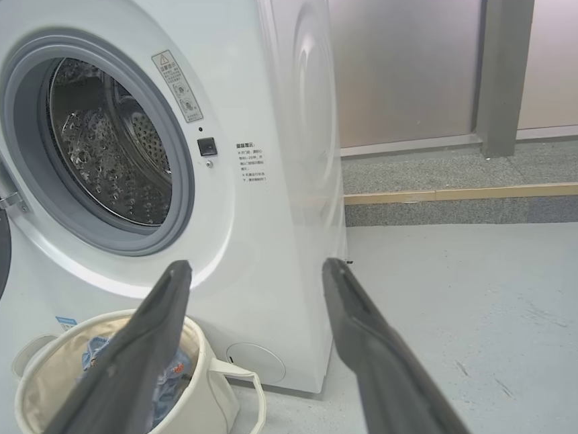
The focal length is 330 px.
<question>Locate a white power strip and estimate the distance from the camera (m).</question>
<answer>I don't see any white power strip in this image.</answer>
